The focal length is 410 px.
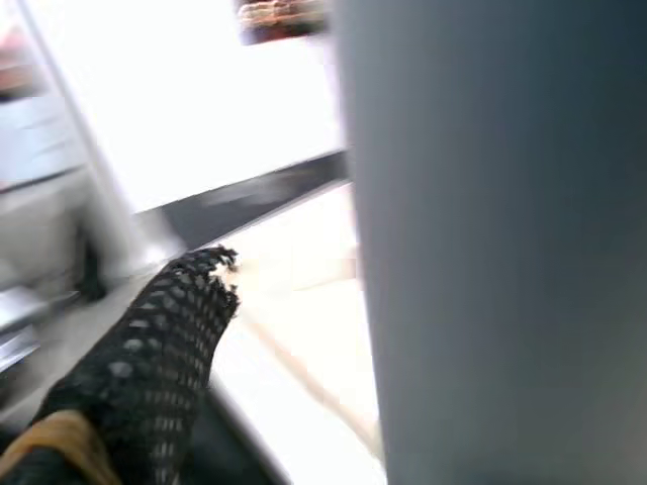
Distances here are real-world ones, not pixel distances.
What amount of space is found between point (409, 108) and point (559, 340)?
3.8 centimetres

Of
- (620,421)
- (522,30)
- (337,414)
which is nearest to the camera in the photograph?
(522,30)

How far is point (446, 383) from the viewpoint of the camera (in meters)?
0.062

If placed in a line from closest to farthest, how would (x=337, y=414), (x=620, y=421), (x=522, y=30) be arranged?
1. (x=522, y=30)
2. (x=620, y=421)
3. (x=337, y=414)

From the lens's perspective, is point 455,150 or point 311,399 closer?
point 455,150

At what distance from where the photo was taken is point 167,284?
0.073 metres

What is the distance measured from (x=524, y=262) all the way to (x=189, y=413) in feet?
0.175

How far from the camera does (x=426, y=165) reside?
0.155ft

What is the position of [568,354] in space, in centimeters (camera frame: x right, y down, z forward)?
(3.4, 1.6, 5.6)

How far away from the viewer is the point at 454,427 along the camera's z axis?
66mm

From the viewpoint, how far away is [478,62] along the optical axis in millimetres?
41

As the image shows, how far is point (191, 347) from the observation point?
69 millimetres

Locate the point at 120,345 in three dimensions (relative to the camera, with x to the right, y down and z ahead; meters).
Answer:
(-0.030, 0.016, 0.061)

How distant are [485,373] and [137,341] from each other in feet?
0.172

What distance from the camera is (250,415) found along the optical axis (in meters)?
0.210

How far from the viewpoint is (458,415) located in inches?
2.55

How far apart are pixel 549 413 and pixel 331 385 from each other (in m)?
0.163

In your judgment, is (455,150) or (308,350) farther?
(308,350)

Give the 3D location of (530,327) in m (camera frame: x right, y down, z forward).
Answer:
(0.028, 0.012, 0.055)

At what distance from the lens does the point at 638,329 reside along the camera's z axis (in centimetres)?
5.3

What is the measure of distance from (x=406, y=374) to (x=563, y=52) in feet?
0.154

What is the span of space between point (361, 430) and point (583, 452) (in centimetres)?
14.4
